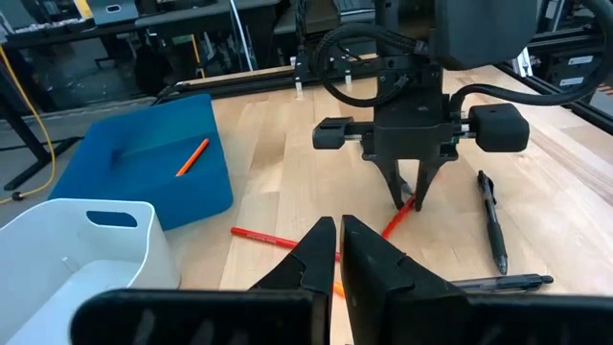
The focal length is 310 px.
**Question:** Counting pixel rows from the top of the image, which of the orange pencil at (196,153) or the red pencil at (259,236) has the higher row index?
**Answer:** the red pencil

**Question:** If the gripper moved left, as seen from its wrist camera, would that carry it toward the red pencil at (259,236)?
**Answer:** yes

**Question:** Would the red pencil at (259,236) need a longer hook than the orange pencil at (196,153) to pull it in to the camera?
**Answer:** no

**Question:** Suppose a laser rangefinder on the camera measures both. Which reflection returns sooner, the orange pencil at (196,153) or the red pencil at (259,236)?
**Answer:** the red pencil

